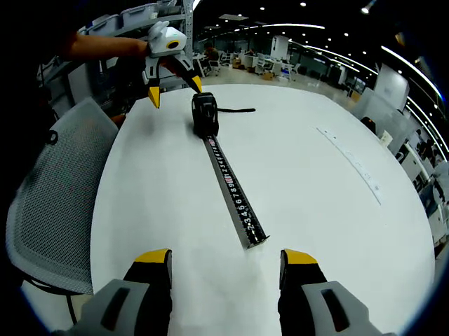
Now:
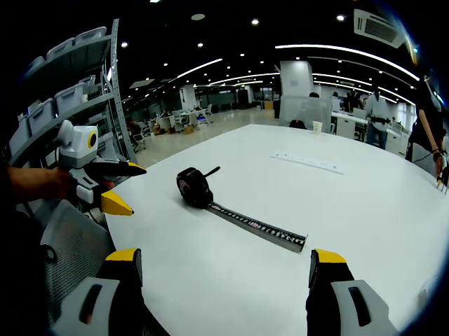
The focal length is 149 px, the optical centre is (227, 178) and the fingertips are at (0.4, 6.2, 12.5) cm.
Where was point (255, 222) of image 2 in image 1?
[232, 177]
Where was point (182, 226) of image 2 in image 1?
[171, 144]
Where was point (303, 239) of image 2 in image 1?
[261, 237]
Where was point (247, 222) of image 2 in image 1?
[224, 173]
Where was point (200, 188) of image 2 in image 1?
[205, 116]
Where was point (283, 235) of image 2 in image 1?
[245, 213]
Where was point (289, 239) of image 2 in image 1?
[248, 223]
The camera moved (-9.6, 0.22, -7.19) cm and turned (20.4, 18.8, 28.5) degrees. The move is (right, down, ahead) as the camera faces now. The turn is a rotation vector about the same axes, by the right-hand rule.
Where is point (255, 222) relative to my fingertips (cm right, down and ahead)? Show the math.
Match in image 1: (232, 177)
Lens distortion: small
Without the rotation = (232, 177) rotated by (-20.4, -18.8, -28.5) degrees = (195, 242)
Shift in x = 195 − 255 = -60 px
Pixels from centre = 195 − 227 = -32 px
Depth = (focal length × move right − pixels from centre × move ahead) / shift = (149 × (-9.6) − (-32) × (-7.19)) / (-60) = (-1430.4 − 230.08) / (-60) = -1660.48 / (-60) = 27.7 cm
Right of the camera ≈ 5.4 cm
Down from the camera ≈ 8.5 cm
From the fingertips = (right, down, depth) − fingertips = (5.4, 8.5, 27.7) − (0.4, 6.2, 12.5) = (5.0, 2.3, 15.2) cm
Between the fingers? no
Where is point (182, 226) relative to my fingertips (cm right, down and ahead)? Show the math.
Match in image 1: (171, 144)
Lens distortion: small
Without the rotation = (171, 144) rotated by (-20.4, -18.8, -28.5) degrees = (106, 247)
Shift in x = 106 − 182 = -76 px
Pixels from centre = 106 − 227 = -121 px
Depth = (focal length × move right − pixels from centre × move ahead) / shift = (149 × (-9.6) − (-121) × (-7.19)) / (-76) = (-1430.4 − 869.99) / (-76) = -2300.39 / (-76) = 30.3 cm
Right of the camera ≈ -9.7 cm
Down from the camera ≈ 10.5 cm
From the fingertips = (right, down, depth) − fingertips = (-9.7, 10.5, 30.3) − (0.4, 6.2, 12.5) = (-10.1, 4.3, 17.8) cm
Between the fingers? no
